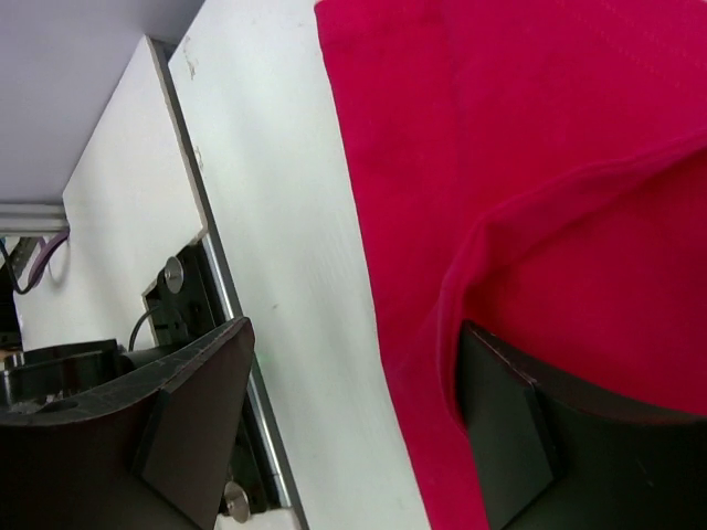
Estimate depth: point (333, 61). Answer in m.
~0.218 metres
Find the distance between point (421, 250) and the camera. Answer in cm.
~19.6 centimetres
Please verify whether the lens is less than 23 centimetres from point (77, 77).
No
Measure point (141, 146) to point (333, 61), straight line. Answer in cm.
~24.5 centimetres
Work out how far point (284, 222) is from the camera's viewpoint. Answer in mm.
~271 millimetres
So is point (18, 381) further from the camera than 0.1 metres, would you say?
Yes
